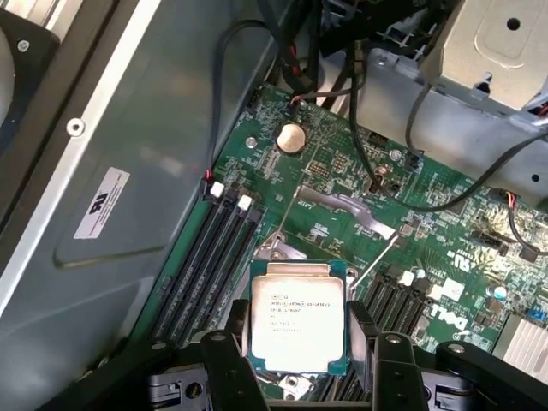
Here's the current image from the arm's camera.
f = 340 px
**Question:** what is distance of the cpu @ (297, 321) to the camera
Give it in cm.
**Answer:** 13.7 centimeters

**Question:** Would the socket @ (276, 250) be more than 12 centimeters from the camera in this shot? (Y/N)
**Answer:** Y

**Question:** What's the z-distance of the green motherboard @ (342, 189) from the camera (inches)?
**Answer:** 9.3 inches

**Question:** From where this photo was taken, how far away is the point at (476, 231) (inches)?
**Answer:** 9.0 inches

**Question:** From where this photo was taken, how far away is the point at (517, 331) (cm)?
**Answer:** 21.7 centimeters

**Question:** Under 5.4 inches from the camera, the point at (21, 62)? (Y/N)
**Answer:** N

